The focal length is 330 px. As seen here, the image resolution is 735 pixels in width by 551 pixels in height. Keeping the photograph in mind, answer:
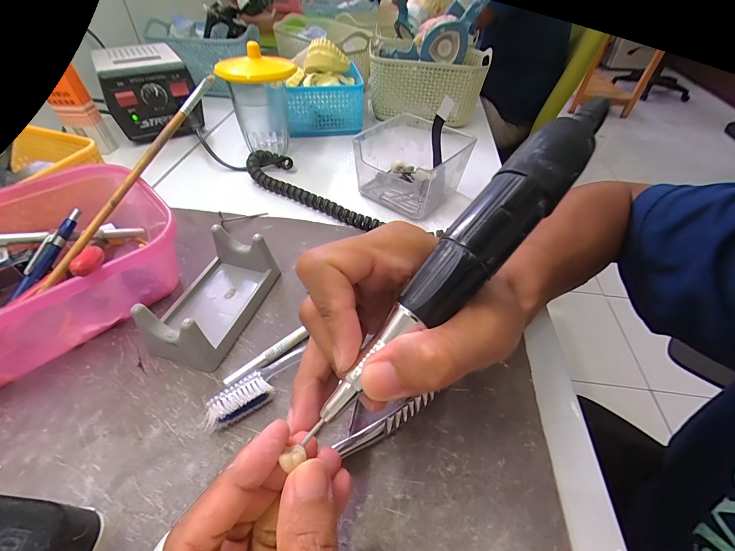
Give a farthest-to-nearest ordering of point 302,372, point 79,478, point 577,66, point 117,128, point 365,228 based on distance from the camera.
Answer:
point 577,66
point 117,128
point 365,228
point 79,478
point 302,372

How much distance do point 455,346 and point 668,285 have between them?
10.22 inches

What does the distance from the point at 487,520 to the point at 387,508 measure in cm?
5.0

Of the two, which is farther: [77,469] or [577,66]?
[577,66]

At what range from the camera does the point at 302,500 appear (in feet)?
0.386

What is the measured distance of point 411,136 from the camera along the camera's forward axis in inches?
15.28

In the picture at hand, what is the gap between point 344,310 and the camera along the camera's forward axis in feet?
0.423

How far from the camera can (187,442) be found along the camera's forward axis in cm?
18.9

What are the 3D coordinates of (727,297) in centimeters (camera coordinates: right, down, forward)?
(25.0, 1.5, 23.3)

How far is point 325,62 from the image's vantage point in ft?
1.472

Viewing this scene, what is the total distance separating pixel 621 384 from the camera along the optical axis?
3.407ft

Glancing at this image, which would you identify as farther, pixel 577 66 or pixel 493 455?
pixel 577 66

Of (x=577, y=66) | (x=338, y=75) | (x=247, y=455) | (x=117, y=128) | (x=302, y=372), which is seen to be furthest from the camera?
(x=577, y=66)

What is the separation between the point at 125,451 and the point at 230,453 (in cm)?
5.8

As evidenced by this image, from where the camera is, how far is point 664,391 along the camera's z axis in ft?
3.331

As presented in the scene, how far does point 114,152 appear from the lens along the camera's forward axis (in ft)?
1.383

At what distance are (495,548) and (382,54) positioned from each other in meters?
0.509

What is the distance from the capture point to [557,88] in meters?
1.025

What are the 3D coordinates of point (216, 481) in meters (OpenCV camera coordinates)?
(-0.053, 0.072, 0.117)

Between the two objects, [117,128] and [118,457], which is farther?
[117,128]

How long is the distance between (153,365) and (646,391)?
1.309 meters

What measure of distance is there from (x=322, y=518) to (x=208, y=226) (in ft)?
0.926

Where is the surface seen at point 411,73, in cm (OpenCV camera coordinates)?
(5.8, -26.8, 44.2)
